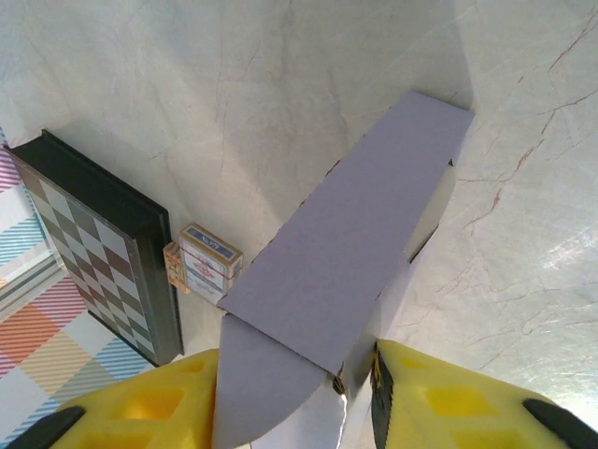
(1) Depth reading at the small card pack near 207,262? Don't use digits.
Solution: thirty-two centimetres
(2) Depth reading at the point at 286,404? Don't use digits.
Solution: seven centimetres
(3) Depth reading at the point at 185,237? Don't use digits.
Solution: thirty-two centimetres
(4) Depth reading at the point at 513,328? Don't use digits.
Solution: twenty-one centimetres
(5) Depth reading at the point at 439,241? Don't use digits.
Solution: twenty centimetres
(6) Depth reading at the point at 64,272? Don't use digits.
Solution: seventy-eight centimetres
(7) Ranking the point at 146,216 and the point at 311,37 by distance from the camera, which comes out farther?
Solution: the point at 146,216
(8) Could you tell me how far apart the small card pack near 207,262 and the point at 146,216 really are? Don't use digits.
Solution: eight centimetres
